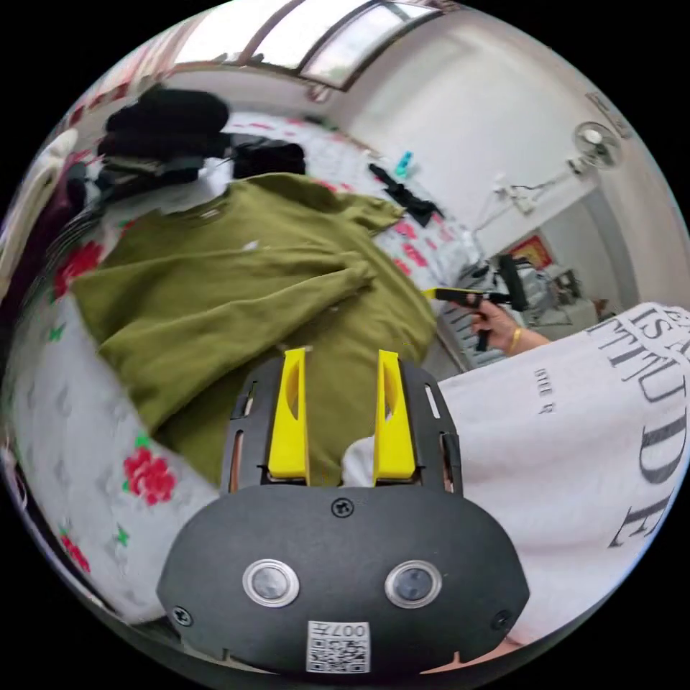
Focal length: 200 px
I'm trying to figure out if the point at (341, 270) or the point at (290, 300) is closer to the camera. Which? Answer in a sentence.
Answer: Measured from the camera, the closer of the point at (341, 270) and the point at (290, 300) is the point at (290, 300).
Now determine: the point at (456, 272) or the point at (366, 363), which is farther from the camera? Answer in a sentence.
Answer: Of the point at (456, 272) and the point at (366, 363), the more distant from the viewpoint is the point at (456, 272).
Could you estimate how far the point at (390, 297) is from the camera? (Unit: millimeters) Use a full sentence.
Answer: The camera's distance to the point at (390, 297) comes out to 439mm.
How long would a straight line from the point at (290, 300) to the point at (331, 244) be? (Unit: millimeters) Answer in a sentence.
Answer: In the real scene, the point at (290, 300) and the point at (331, 244) are separated by 202mm, point to point.
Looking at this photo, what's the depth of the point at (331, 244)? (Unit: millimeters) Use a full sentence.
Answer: The camera's distance to the point at (331, 244) comes out to 411mm.
